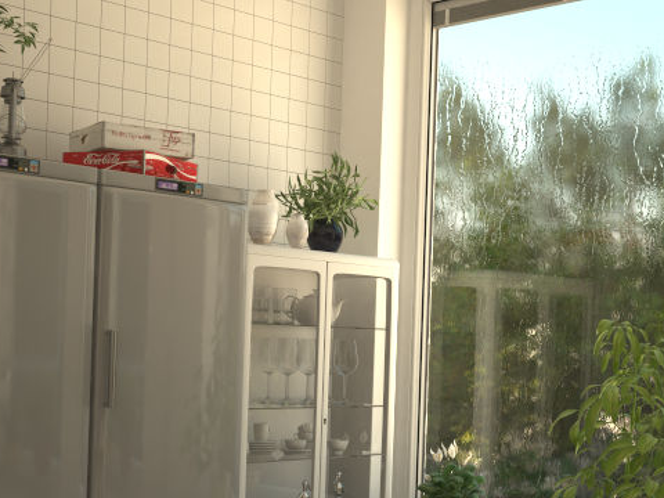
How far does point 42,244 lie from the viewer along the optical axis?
3.59 meters

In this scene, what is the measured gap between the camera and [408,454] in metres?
4.91

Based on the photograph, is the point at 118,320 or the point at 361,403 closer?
the point at 118,320

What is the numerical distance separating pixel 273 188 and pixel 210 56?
56 centimetres

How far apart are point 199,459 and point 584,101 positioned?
6.18 feet

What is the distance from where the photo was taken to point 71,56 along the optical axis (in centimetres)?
428

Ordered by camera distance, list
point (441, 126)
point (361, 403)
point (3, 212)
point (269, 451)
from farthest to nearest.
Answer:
1. point (441, 126)
2. point (361, 403)
3. point (269, 451)
4. point (3, 212)

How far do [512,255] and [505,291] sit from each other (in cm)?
14

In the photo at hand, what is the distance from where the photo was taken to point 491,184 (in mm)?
4750

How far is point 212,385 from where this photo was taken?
157 inches

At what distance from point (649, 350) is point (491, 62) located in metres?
1.43

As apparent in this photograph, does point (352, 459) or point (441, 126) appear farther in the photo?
point (441, 126)

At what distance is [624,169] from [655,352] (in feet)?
2.45

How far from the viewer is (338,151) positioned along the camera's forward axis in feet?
16.8

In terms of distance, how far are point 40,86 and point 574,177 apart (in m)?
1.89

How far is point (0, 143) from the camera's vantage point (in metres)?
4.09

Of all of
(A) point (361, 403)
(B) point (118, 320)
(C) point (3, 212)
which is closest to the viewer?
(C) point (3, 212)

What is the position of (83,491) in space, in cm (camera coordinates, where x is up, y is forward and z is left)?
(-72, 365, 73)

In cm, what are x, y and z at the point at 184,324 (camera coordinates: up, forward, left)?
(-24, 392, 46)

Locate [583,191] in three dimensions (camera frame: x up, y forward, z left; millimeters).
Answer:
(209, 4437, -913)

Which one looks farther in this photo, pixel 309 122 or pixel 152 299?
pixel 309 122

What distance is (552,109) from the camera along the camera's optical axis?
4570mm

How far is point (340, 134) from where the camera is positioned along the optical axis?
5.13 m
